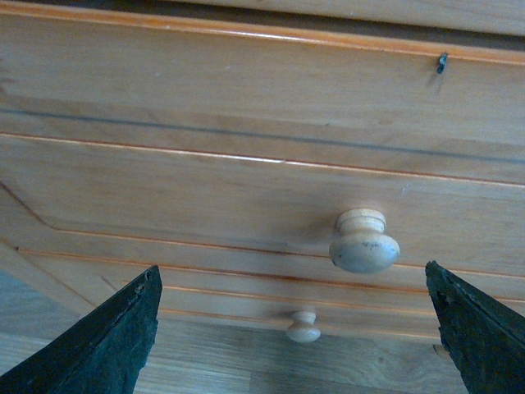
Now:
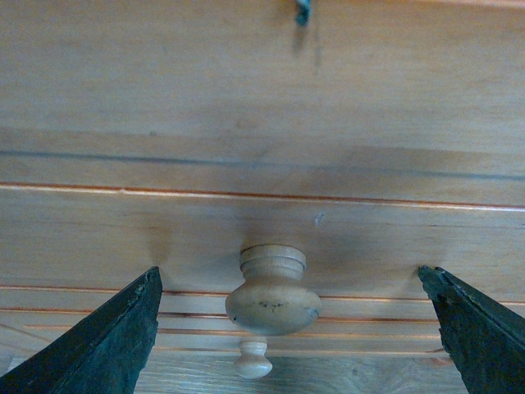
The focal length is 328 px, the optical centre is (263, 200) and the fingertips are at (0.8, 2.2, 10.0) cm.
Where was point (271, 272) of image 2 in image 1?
[365, 226]
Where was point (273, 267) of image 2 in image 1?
[366, 223]
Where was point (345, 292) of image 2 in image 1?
[403, 258]
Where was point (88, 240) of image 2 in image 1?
[236, 198]
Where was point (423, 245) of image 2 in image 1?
[474, 214]
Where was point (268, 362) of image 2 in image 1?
[317, 329]
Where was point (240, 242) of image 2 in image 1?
[343, 205]
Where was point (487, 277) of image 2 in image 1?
[519, 248]
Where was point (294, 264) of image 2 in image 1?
[380, 223]
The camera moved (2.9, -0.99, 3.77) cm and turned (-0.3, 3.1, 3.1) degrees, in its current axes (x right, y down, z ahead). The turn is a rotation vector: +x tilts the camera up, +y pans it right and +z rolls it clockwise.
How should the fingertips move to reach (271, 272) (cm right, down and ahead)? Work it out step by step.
Same point in image 1: (365, 226)
Lens distortion: small
Corrected for the turn = (365, 226) rotated by (0.3, -3.1, -3.1) degrees = (347, 219)
Disparity in x = 347 − 271 = 76 px
Pixels from centre = 347 − 263 = 84 px
Depth = (focal length × move right − pixels from centre × move ahead) / disparity = (328 × 2.9 − 84 × 3.77) / 76 = (951.2 − 316.68) / 76 = 634.52 / 76 = 8.3 cm
Right of the camera = (x − centre x) × depth / focal length = (271 − 263) × 8.3 / 328 = 0.2 cm
Down from the camera = (y − centre y) × depth / focal length = (272 − 200) × 8.3 / 328 = 1.8 cm
Offset = (right, down, depth) − fingertips = (0.2, 1.8, 8.3) − (0.8, 2.2, 10.0) = (-0.6, -0.4, -1.7) cm
Would closing now pinch that exact spot? maybe
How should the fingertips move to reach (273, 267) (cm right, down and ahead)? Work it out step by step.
Same point in image 1: (366, 223)
Lens distortion: small
Corrected for the turn = (366, 223) rotated by (0.3, -3.1, -3.1) degrees = (348, 216)
Disparity in x = 348 − 273 = 75 px
Pixels from centre = 348 − 263 = 85 px
Depth = (focal length × move right − pixels from centre × move ahead) / disparity = (328 × 2.9 − 85 × 3.77) / 75 = (951.2 − 320.45) / 75 = 630.75 / 75 = 8.4 cm
Right of the camera = (x − centre x) × depth / focal length = (273 − 263) × 8.4 / 328 = 0.3 cm
Down from the camera = (y − centre y) × depth / focal length = (267 − 200) × 8.4 / 328 = 1.7 cm
Offset = (right, down, depth) − fingertips = (0.3, 1.7, 8.4) − (0.8, 2.2, 10.0) = (-0.5, -0.5, -1.6) cm
Would closing now pinch that exact spot? maybe
